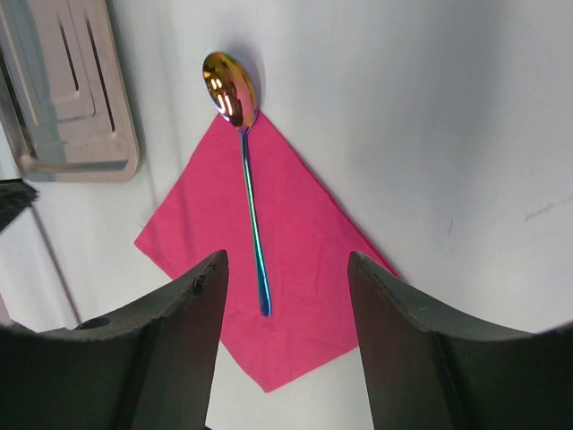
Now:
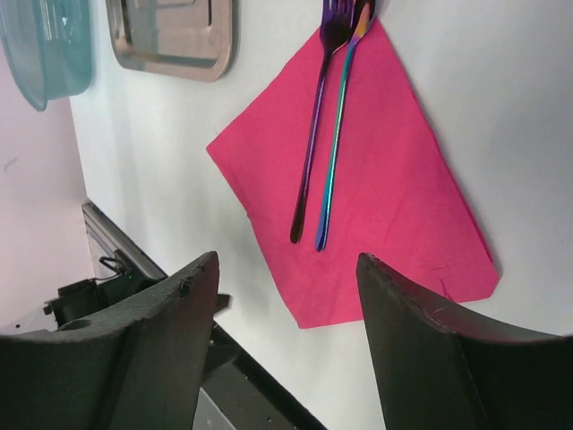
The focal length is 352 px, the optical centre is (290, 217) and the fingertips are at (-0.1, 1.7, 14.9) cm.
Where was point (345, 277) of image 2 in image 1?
[292, 331]
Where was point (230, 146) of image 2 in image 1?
[158, 237]
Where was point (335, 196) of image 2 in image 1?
[265, 261]
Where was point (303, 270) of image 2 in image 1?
[253, 336]
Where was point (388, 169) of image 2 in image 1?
[302, 228]
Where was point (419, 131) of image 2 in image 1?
[316, 192]
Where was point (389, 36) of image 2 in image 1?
[272, 122]
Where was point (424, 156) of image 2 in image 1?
[326, 211]
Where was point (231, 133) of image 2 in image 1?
[156, 223]
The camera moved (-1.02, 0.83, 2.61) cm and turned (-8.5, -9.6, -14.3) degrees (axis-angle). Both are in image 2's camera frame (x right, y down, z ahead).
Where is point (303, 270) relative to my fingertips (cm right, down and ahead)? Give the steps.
Match in image 1: (253, 336)
Lens distortion: small
Without the rotation = (253, 336) rotated by (8.5, 9.6, 14.3) degrees = (291, 275)
Shift in x = 291 - 303 = -12 px
Pixels from centre = 291 - 290 = 1 px
Depth = (focal length × move right - pixels from centre × move ahead) / shift = (352 × (-1.02) - 1 × 2.61) / (-12) = (-359.04 - 2.61) / (-12) = -361.65 / (-12) = 30.1 cm
Right of the camera = (x - centre x) × depth / focal length = (303 - 290) × 30.1 / 352 = 1.1 cm
Down from the camera = (y - centre y) × depth / focal length = (270 - 217) × 30.1 / 352 = 4.5 cm
Offset = (right, down, depth) - fingertips = (1.1, 4.5, 30.1) - (-0.1, 1.7, 14.9) = (1.2, 2.8, 15.2) cm
Between the fingers? no
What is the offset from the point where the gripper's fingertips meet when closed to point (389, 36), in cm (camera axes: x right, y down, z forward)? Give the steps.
Match in image 1: (272, 122)
Lens distortion: small
Without the rotation = (272, 122) rotated by (8.5, 9.6, 14.3) degrees = (364, 68)
Shift in y = 68 - 36 = 32 px
Pixels from centre = 68 - 217 = -149 px
Depth = (focal length × move down - pixels from centre × move ahead) / shift = (352 × 0.83 - (-149) × 2.61) / 32 = (292.16 - (-388.89)) / 32 = 681.05 / 32 = 21.3 cm
Right of the camera = (x - centre x) × depth / focal length = (389 - 290) × 21.3 / 352 = 6.0 cm
Down from the camera = (y - centre y) × depth / focal length = (36 - 217) × 21.3 / 352 = -11.0 cm
Offset = (right, down, depth) - fingertips = (6.0, -11.0, 21.3) - (-0.1, 1.7, 14.9) = (6.1, -12.7, 6.4) cm
Between the fingers? no
